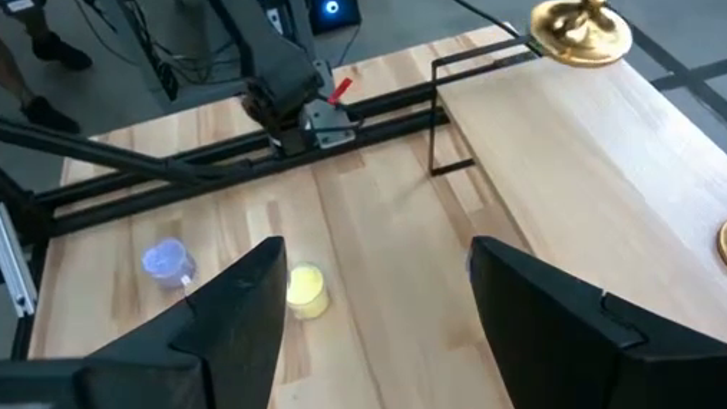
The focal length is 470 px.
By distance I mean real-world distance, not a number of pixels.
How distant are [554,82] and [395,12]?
6.633 feet

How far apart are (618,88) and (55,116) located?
2.224 metres

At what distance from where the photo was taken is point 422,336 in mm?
495

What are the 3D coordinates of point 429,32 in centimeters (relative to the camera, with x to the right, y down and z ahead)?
(31.2, -81.8, 219.6)

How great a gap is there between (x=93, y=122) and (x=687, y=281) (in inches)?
85.84

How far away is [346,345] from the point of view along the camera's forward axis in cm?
49.7

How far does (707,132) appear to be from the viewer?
5.558ft

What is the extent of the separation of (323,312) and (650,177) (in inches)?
13.48

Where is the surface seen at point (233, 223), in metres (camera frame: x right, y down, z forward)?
(-0.170, 0.024, 0.603)

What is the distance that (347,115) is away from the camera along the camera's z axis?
2.166 feet

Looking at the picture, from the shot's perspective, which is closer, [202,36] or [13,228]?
[13,228]

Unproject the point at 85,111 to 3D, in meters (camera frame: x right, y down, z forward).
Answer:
(-1.247, -0.416, 2.014)

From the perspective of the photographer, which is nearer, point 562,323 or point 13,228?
point 562,323

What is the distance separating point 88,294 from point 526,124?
54.0cm

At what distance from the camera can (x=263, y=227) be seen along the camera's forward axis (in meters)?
0.596

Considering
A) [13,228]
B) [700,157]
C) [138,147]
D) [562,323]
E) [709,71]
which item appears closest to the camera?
[562,323]

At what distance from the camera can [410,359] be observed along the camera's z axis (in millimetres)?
482

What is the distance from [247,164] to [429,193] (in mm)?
249

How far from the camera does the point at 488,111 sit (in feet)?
1.538

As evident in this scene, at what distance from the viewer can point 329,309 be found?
0.522 meters

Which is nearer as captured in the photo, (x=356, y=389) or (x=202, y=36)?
(x=356, y=389)

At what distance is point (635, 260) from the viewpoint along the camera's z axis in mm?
362

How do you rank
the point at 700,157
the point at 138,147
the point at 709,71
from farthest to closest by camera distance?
1. the point at 709,71
2. the point at 138,147
3. the point at 700,157
